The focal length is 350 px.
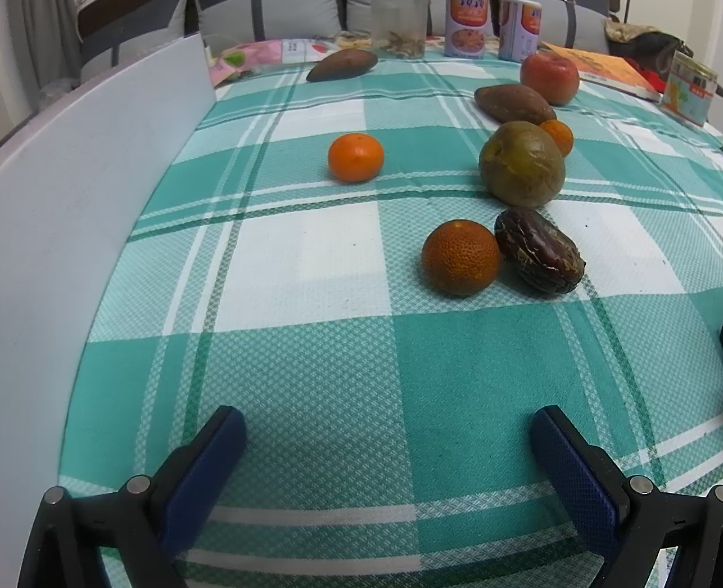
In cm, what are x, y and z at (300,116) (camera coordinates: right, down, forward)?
(-5.7, -16.1, 28.2)

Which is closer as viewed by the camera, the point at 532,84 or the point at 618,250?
the point at 618,250

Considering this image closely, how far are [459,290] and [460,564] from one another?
0.10 meters

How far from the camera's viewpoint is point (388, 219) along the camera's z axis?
17.4 cm

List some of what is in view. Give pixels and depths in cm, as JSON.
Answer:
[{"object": "wrinkled brown fruit", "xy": [539, 251], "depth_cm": 12.0}, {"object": "checked counter", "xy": [304, 368], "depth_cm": 12.4}, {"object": "dark orange", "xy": [460, 259], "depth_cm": 12.4}]

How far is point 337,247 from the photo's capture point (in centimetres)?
16.4

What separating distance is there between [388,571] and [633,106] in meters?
0.59

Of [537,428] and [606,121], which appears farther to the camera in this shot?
[606,121]

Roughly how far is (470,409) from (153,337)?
5.46 inches

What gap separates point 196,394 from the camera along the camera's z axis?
0.395ft

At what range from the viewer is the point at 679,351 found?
10.9 centimetres

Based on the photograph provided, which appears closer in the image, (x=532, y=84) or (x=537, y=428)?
(x=537, y=428)

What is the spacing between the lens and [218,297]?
15.1cm

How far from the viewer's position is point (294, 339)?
0.436 ft

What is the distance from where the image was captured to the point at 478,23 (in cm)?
37.7

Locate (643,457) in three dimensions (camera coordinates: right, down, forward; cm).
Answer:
(10.2, 5.9, 8.5)

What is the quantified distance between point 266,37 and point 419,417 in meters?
1.34

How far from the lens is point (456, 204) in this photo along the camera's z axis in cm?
17.9
